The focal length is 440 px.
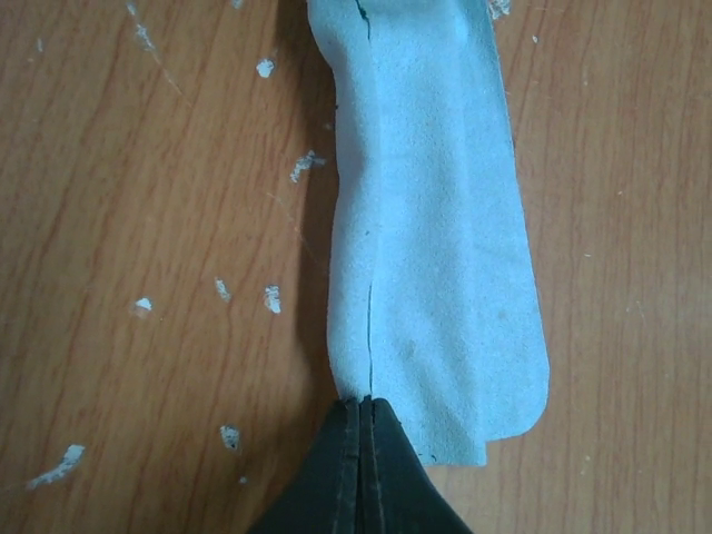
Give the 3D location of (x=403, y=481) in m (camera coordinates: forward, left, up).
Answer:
(0.061, -0.007, -0.030)

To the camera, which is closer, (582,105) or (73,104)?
(73,104)

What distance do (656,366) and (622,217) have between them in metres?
0.044

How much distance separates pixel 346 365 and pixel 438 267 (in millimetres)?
32

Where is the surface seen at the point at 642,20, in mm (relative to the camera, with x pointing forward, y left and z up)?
(143, -96, 82)

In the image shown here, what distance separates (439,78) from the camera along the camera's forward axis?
4.32 inches

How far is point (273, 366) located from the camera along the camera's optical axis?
0.096 m

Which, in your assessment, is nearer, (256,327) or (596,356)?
(256,327)

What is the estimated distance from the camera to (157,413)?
0.089 meters

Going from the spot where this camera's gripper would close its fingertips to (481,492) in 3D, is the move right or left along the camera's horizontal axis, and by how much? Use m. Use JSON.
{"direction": "right", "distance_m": 0.030}

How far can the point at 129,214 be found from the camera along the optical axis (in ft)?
0.306

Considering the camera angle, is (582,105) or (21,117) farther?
(582,105)

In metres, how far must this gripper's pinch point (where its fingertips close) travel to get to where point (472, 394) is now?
0.028

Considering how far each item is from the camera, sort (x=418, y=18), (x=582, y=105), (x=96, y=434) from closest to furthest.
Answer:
(x=96, y=434)
(x=418, y=18)
(x=582, y=105)

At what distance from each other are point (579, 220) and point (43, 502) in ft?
0.467

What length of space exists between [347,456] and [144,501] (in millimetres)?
45

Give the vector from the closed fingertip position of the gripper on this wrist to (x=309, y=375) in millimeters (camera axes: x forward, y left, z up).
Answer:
(3, 11, 11)

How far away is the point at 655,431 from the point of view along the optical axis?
0.391ft

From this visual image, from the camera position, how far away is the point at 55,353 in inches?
3.38

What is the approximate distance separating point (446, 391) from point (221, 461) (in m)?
0.051

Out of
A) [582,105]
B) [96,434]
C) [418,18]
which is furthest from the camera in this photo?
[582,105]

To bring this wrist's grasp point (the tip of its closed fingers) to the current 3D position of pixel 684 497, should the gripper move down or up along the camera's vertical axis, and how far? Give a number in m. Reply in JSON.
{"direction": "down", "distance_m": 0.028}

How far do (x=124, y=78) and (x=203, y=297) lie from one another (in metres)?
0.053

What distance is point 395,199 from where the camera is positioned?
10.4 cm

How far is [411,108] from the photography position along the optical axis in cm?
10.7

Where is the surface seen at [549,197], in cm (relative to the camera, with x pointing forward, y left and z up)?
(12.2, -5.5, 2.0)

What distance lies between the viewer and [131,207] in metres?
0.094
